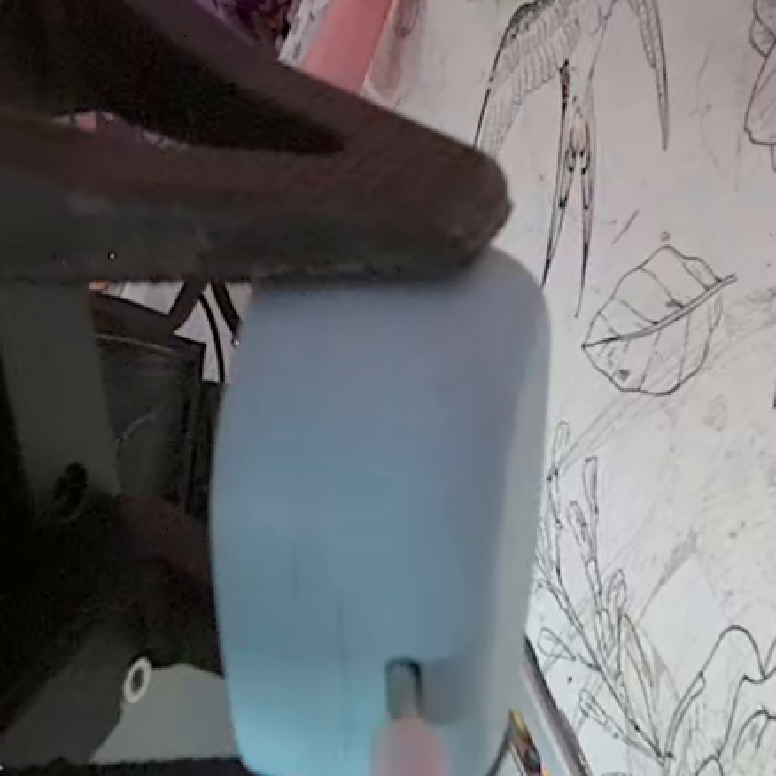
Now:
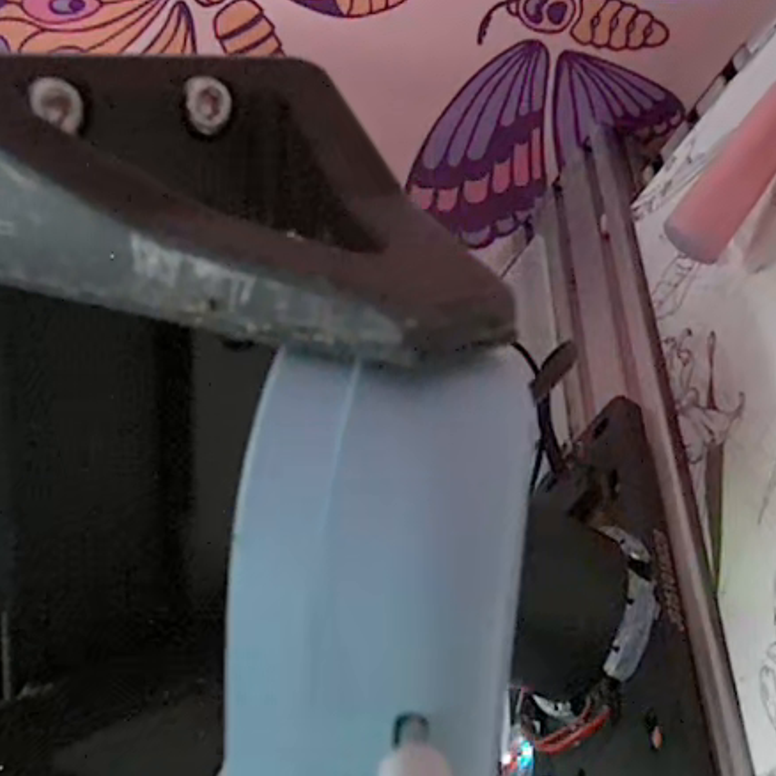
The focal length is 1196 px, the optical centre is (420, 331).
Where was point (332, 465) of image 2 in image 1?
moved
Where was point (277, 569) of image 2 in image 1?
moved
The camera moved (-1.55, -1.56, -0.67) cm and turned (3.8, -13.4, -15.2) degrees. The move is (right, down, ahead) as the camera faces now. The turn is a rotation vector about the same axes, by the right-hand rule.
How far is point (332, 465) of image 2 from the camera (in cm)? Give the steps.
Match in image 1: it moved, so can't triangulate
Depth by eye ≈ 11.0 cm
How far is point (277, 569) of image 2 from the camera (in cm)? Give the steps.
Match in image 1: it moved, so can't triangulate
Depth by eye ≈ 10.9 cm
